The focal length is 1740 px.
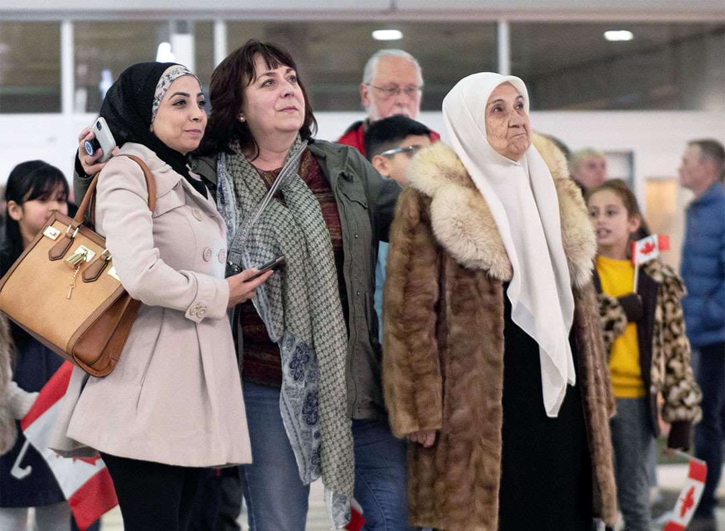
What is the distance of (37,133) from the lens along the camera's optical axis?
12977 millimetres

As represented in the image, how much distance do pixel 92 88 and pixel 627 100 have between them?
4.22 metres

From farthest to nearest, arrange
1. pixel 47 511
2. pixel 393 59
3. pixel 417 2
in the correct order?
1. pixel 417 2
2. pixel 393 59
3. pixel 47 511

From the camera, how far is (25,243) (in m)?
6.99

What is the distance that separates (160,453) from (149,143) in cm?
91

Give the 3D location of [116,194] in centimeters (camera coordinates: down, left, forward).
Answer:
(-18, 62, 442)

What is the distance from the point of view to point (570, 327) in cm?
562

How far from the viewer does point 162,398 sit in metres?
4.46

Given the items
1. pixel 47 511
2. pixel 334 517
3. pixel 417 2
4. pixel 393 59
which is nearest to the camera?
pixel 334 517

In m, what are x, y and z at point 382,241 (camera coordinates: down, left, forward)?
(-0.08, -0.07, 5.85)

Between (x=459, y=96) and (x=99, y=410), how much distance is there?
185 centimetres

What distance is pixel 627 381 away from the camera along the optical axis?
25.5 feet

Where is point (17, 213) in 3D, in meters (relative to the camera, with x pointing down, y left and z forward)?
(-0.21, 1.38, 6.96)

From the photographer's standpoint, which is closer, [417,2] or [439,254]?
[439,254]

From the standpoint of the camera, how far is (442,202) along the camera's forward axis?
212 inches

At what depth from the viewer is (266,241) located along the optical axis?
5.18m

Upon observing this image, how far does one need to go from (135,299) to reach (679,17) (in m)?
10.2

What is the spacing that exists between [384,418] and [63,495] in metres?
1.95

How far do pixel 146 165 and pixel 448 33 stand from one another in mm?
9189

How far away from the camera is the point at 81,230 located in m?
4.55

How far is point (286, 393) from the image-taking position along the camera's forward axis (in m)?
5.12

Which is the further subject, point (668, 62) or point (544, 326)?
point (668, 62)

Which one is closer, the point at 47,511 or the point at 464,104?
the point at 464,104
